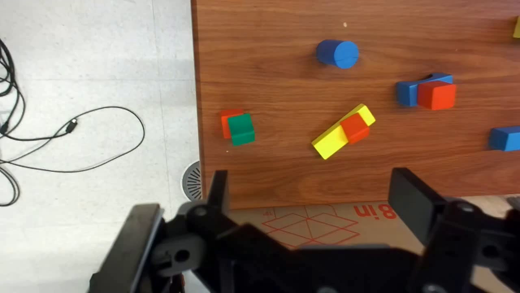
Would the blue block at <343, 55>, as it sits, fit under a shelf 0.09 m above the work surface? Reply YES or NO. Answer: YES
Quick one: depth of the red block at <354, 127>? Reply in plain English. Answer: It's about 0.406 m away.
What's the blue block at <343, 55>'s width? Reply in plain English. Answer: 0.027 m or so.
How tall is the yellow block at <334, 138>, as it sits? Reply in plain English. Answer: It stands 0.016 m high.
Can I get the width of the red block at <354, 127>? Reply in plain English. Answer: Somewhere near 0.030 m.
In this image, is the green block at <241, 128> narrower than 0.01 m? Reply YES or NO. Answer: NO
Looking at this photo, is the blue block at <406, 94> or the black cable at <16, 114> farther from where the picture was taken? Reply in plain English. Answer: It's the black cable.
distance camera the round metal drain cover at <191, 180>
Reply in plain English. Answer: Depth: 1.231 m.
